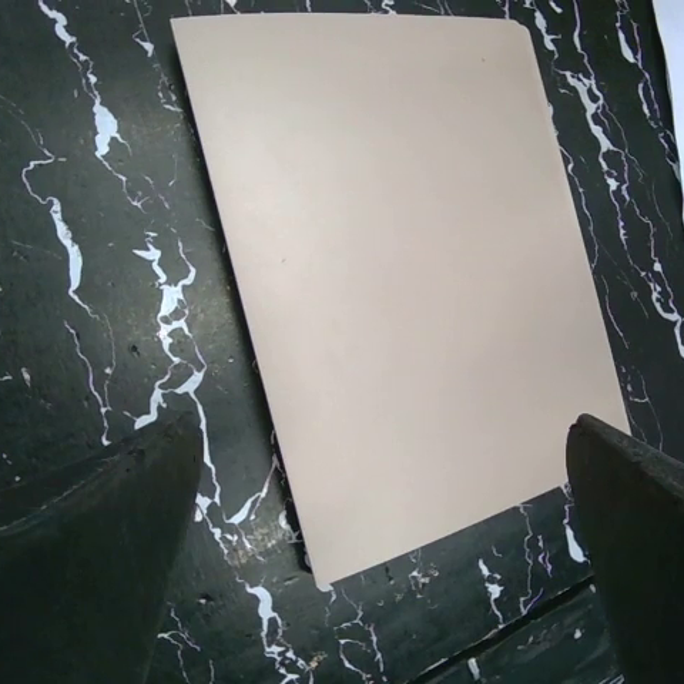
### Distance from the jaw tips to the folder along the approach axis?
0.199m

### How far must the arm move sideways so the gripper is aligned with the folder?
right by 0.005m

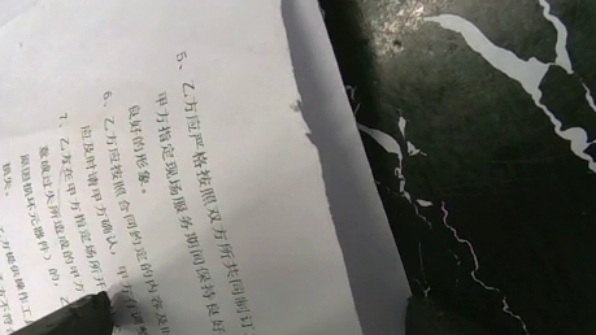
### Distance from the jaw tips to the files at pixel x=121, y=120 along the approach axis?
0.036m

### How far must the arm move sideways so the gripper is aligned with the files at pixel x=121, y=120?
left by 0.034m

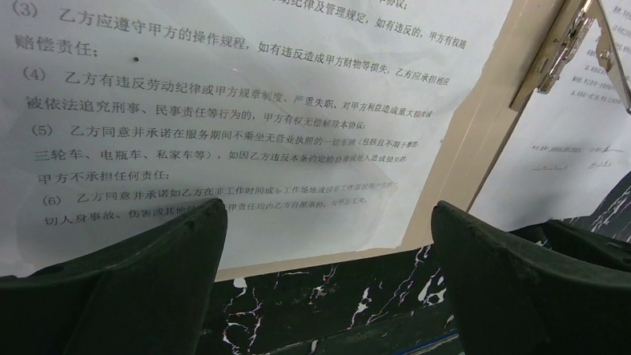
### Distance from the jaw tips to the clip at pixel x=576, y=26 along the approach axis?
0.093m

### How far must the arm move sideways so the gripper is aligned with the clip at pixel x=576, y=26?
right by 0.132m

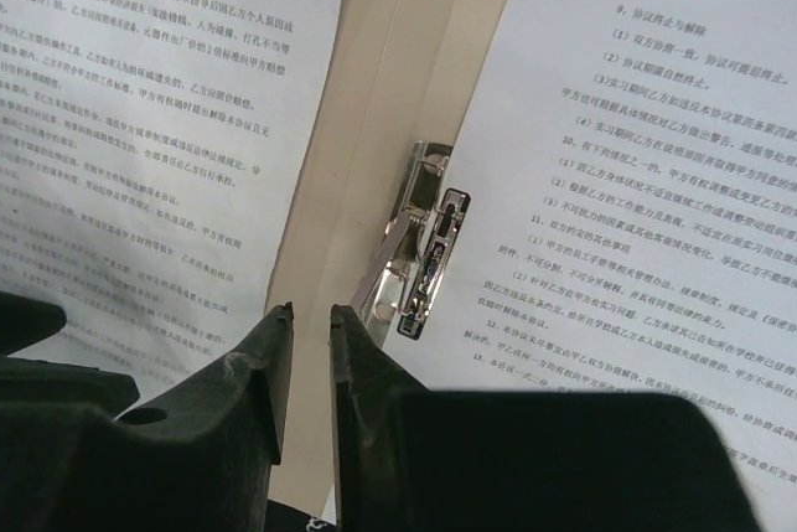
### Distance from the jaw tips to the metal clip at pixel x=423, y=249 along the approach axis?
0.068m

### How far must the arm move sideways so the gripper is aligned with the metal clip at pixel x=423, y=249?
right by 0.047m

